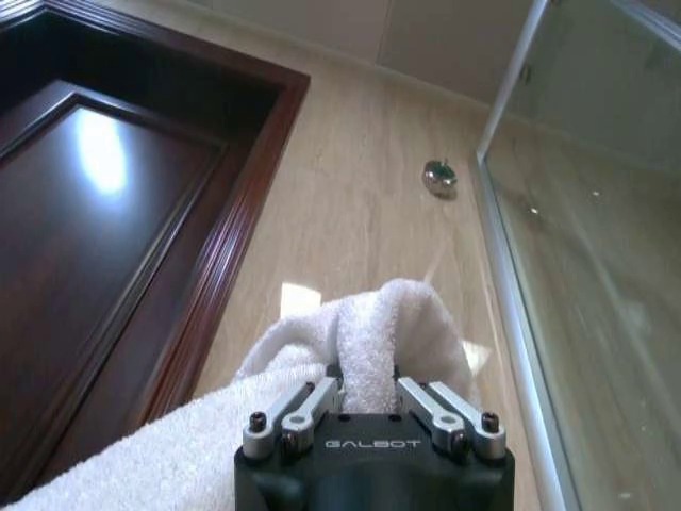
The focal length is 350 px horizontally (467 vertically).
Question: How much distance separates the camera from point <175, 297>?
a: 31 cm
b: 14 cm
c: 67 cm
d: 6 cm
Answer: c

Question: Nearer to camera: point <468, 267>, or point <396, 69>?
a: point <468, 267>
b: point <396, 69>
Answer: a

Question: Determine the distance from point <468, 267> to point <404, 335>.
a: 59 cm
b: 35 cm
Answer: a

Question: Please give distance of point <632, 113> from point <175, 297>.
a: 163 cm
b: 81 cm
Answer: b

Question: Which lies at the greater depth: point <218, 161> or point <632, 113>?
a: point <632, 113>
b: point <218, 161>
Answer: b

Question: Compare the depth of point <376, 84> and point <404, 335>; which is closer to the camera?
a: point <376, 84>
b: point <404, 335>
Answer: b

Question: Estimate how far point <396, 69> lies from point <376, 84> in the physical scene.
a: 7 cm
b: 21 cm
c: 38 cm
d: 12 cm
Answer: d

